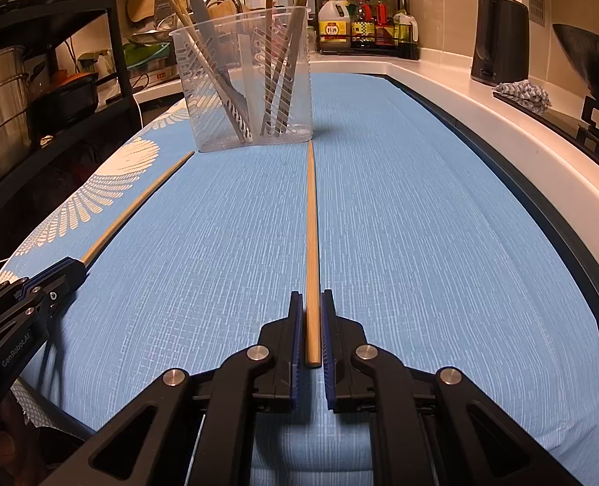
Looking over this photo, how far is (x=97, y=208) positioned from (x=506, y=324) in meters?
0.353

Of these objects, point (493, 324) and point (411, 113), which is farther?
point (411, 113)

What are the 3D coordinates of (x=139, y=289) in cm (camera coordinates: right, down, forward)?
(-9.7, 2.9, 14.4)

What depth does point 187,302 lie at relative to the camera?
0.137 metres

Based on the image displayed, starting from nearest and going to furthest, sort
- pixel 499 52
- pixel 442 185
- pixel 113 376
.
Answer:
pixel 113 376 → pixel 442 185 → pixel 499 52

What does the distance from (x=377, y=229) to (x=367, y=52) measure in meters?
1.070

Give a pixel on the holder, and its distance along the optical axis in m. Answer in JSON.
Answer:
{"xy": [246, 83], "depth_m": 0.249}

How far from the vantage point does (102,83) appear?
23.56 inches

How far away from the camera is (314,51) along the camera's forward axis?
1.004 m

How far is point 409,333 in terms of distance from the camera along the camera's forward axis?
0.371 feet

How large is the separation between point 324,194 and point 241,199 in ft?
0.210

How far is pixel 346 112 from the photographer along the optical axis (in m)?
0.358

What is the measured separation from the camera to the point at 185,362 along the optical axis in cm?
11.0

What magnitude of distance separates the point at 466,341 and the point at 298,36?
0.942 ft

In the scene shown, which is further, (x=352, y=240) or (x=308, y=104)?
(x=308, y=104)

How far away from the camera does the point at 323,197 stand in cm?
20.1

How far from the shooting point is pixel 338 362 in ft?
0.249

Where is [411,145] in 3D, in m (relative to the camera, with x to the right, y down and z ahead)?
(0.120, -0.105, 0.264)

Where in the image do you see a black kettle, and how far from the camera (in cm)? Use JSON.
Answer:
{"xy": [501, 38], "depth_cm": 32.9}
